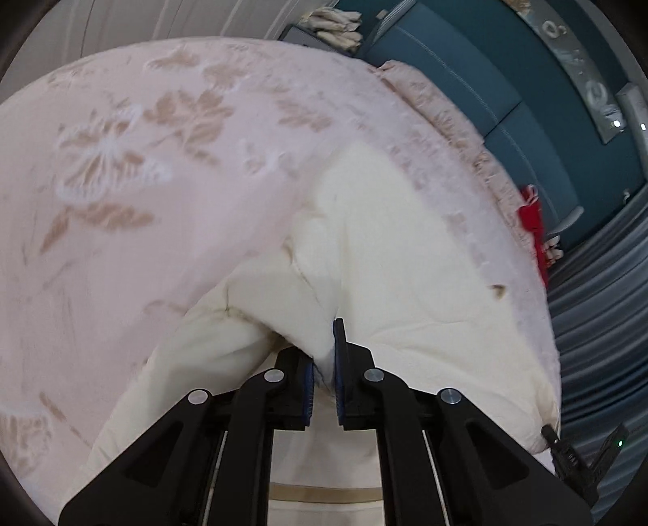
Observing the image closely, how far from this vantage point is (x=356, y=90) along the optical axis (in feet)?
1.738

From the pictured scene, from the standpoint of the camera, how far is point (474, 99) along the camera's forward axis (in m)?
1.056

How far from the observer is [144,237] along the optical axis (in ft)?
0.386

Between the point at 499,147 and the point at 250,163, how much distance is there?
1.660 metres

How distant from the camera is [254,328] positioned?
11.7cm

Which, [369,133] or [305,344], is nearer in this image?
[305,344]

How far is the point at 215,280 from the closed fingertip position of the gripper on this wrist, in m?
0.068

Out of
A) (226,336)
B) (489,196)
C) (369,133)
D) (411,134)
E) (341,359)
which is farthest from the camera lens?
(489,196)

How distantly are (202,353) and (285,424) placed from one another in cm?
6.2

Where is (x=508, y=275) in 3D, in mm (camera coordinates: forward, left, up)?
(546, -503, -35)

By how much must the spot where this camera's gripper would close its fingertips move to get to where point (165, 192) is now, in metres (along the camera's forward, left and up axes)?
(0.006, 0.106, 0.081)

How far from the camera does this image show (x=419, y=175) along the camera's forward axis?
44.0 cm

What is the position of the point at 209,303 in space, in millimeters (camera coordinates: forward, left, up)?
(122, 61, -22)

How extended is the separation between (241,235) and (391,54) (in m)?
1.561

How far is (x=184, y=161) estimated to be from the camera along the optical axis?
0.155 metres

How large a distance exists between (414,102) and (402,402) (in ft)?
4.076

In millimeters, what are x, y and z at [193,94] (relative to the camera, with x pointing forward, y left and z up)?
(191, 137, 177)

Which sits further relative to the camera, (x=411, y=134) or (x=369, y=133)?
(x=411, y=134)

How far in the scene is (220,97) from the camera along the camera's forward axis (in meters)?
0.213

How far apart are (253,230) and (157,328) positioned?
3.66 inches

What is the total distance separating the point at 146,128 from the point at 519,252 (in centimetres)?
137.2

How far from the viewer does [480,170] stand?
3.318 feet

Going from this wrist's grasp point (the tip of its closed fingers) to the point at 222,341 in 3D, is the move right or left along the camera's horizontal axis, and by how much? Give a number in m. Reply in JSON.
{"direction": "left", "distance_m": 0.049}

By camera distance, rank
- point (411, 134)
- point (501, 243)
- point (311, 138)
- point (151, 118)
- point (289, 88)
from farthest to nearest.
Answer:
point (501, 243), point (411, 134), point (289, 88), point (311, 138), point (151, 118)

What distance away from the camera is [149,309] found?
0.105 meters

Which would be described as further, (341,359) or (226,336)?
(226,336)

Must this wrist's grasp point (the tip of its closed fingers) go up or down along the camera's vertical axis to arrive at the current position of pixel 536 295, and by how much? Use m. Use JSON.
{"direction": "down", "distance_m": 0.116}
